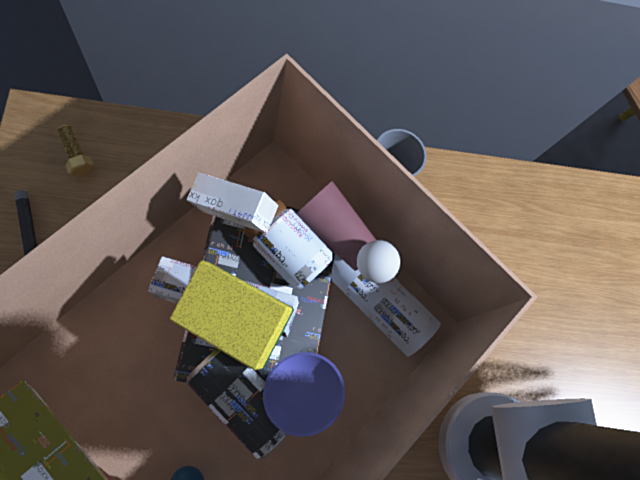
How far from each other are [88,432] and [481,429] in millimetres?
506

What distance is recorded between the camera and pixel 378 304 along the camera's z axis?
2.445ft

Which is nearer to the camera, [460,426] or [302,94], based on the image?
[302,94]

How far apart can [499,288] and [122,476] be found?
20.56 inches

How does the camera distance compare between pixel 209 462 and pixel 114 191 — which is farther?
pixel 209 462

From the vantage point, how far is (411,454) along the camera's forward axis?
2.492ft

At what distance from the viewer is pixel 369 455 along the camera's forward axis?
62.1 cm

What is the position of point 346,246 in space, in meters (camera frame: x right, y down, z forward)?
(0.033, 0.008, 0.687)

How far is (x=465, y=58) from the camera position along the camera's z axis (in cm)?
106.3

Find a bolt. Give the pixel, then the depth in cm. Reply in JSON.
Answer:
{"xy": [74, 153], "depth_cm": 77.9}

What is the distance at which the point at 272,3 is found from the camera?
37.66 inches

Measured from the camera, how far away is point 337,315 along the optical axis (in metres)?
0.794

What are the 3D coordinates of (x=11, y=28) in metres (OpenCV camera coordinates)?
(-0.944, -0.647, 1.689)

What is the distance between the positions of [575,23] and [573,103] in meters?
0.270

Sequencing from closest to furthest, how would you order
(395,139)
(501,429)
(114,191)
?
1. (114,191)
2. (501,429)
3. (395,139)

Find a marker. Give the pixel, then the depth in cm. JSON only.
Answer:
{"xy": [25, 221], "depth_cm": 75.0}

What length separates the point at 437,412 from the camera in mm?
561

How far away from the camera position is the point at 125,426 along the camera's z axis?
71.2cm

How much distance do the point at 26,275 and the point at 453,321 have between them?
22.24 inches
